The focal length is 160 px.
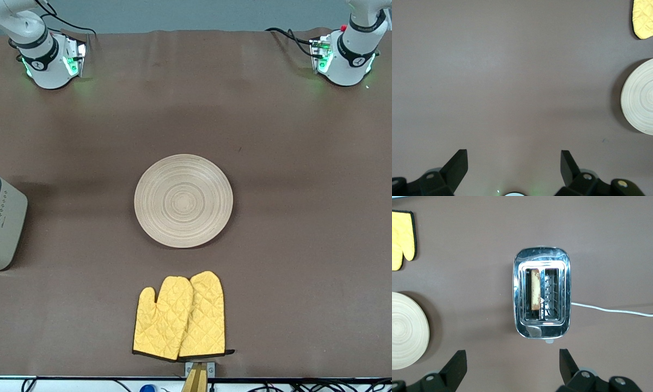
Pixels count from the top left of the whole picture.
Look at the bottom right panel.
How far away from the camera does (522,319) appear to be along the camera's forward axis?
0.428 meters

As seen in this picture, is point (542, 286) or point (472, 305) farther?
point (472, 305)

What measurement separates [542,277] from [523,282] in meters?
0.053

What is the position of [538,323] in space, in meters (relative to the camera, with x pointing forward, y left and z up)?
(0.426, -0.040, -0.078)

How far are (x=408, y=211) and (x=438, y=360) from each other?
23.16 inches

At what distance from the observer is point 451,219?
592 millimetres

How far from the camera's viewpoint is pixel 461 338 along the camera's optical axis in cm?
62.8

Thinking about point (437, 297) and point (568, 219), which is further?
point (437, 297)

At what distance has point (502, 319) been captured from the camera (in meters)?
0.612

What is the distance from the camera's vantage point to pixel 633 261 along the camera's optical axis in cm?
56.8

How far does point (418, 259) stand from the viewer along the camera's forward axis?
61.1 cm

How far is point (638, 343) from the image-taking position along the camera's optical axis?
0.591 metres

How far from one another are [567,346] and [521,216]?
1.701ft

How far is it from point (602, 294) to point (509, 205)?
18.63 inches

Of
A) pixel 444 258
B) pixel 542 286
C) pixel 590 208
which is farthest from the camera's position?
pixel 444 258

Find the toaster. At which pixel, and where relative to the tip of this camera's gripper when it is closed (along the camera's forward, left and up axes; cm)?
(542, 298), offset (25.5, -6.2, 4.9)

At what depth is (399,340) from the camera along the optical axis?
62.7 centimetres

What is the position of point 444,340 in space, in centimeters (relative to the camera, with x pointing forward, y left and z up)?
(63.3, 32.1, -18.6)
